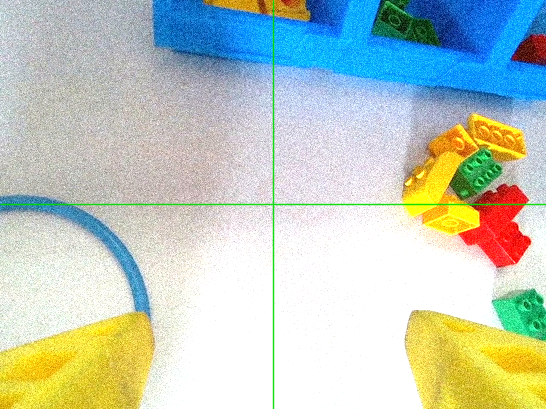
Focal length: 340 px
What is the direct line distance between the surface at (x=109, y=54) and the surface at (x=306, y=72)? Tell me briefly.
That's roughly 17.2 centimetres.
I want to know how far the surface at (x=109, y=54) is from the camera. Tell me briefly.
The surface at (x=109, y=54) sits about 26.5 centimetres away.
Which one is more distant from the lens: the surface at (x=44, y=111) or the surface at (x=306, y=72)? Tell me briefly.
the surface at (x=306, y=72)
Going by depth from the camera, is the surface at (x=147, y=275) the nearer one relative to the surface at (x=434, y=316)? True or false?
False
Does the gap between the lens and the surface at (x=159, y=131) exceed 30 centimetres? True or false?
False
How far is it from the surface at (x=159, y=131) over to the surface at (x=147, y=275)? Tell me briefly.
Best guess: 10.8 centimetres.
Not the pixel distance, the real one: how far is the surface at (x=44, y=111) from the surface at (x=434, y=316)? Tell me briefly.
They're about 27.1 centimetres apart.
